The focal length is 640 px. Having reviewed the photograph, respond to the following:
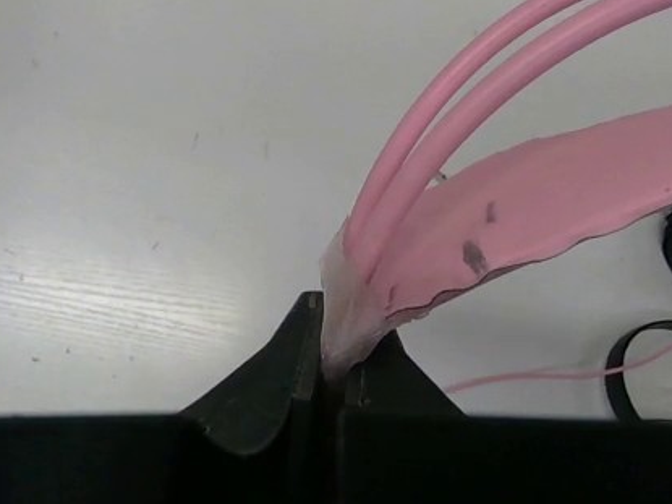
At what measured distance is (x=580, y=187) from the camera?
0.329 feet

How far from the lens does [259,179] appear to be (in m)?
0.59

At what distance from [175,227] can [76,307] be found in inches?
4.13

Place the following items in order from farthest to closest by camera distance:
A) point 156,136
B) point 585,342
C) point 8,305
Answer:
point 585,342 > point 156,136 > point 8,305

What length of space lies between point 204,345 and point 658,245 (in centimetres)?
47.3

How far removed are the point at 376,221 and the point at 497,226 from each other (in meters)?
0.02

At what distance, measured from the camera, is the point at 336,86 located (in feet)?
2.03

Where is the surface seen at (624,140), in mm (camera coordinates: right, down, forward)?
(49, -19, 105)

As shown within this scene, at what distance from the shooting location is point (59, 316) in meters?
0.54

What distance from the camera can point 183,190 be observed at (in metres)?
0.58

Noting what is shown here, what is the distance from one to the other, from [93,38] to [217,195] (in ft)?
0.60

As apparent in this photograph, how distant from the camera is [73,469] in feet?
0.11

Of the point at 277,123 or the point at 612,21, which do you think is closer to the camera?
the point at 612,21

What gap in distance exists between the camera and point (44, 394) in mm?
533

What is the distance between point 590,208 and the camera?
97 mm

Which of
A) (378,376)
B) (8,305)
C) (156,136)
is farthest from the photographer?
(156,136)

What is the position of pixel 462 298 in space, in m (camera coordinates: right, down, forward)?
(0.122, 0.045, 0.608)

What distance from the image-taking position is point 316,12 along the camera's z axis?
2.054ft

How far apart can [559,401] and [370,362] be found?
565 mm

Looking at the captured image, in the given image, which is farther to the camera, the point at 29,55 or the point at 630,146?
the point at 29,55

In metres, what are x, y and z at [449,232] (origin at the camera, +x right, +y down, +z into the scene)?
(0.018, -0.003, 0.101)

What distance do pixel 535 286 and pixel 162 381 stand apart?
1.181 ft

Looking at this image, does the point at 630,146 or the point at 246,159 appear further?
the point at 246,159
